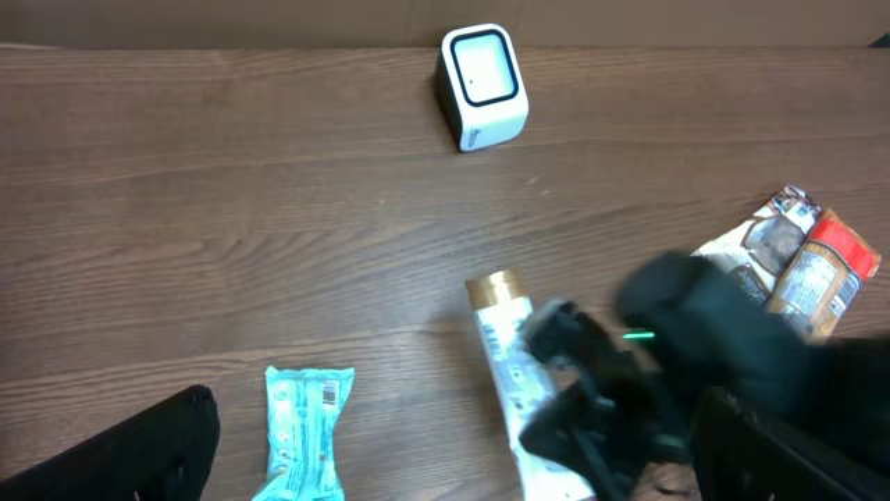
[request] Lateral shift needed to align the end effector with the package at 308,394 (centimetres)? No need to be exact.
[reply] Left 14 centimeters
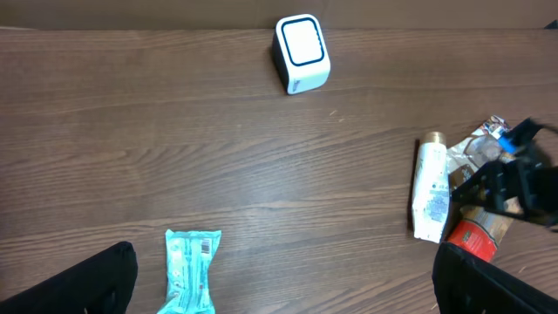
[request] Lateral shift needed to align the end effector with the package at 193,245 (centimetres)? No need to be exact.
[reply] Left 14 centimeters
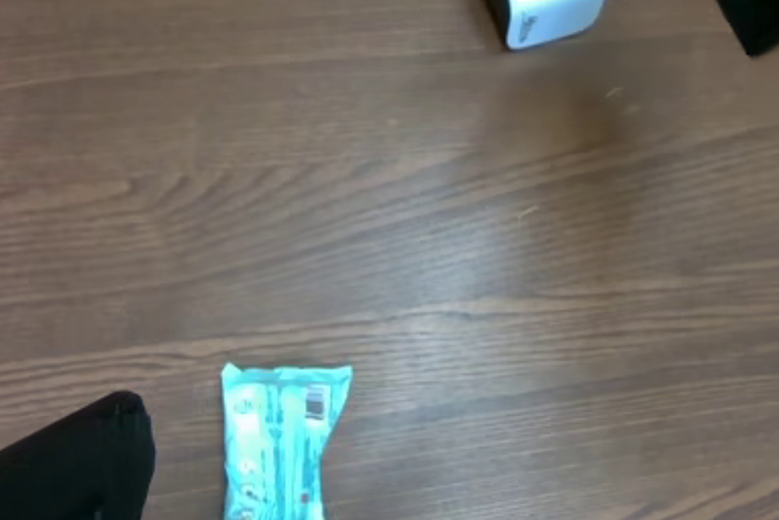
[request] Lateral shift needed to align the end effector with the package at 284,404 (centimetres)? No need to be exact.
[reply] Left 14 centimeters
